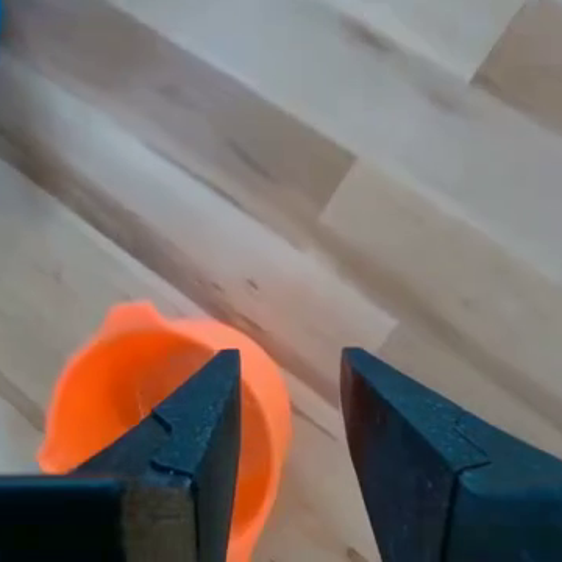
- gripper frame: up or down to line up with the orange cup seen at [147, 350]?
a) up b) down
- b
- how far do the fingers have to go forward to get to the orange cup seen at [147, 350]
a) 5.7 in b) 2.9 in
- b
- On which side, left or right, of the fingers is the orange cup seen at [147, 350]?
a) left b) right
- a
